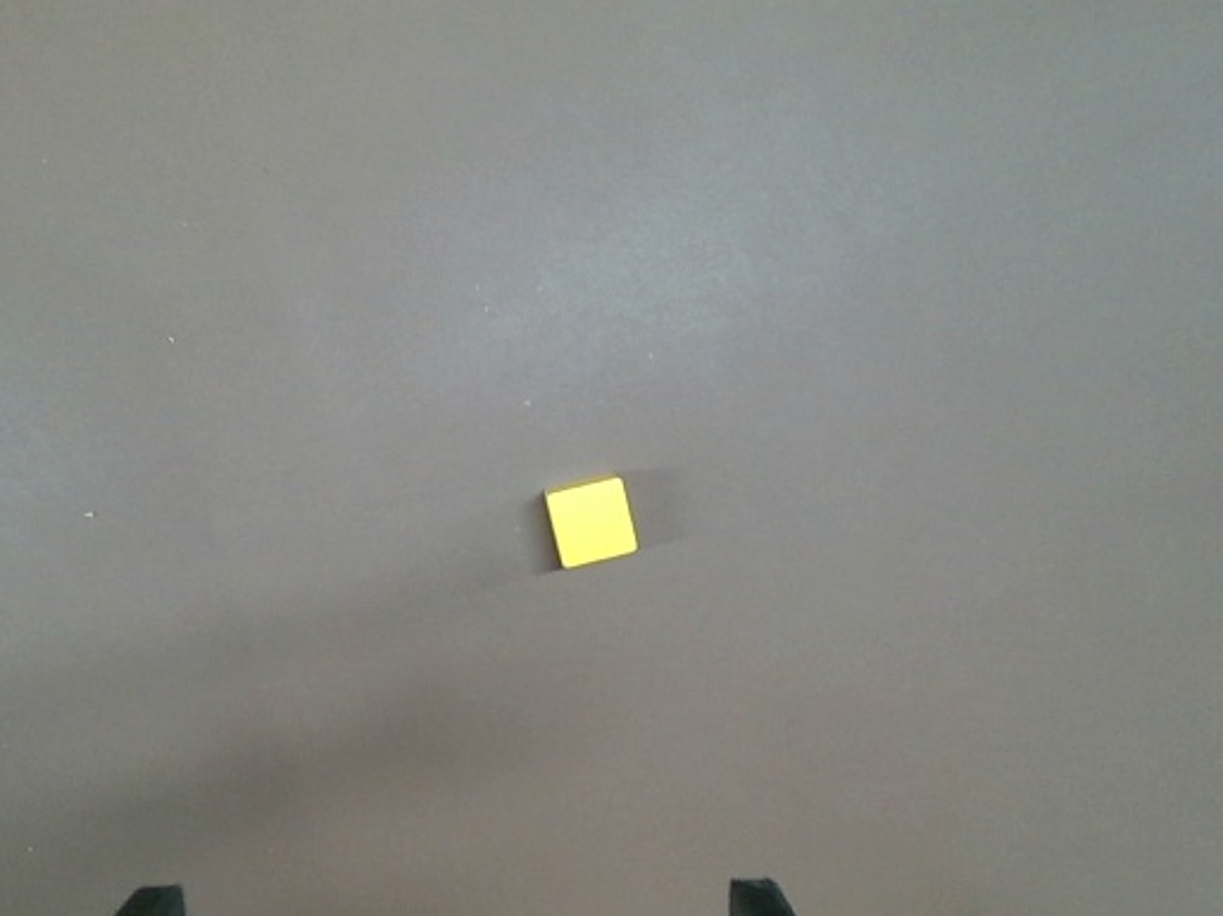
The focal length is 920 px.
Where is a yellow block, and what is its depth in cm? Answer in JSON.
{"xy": [591, 512], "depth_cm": 60.7}
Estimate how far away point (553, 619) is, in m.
0.660
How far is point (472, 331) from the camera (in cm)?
62.7
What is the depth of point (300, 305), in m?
0.623
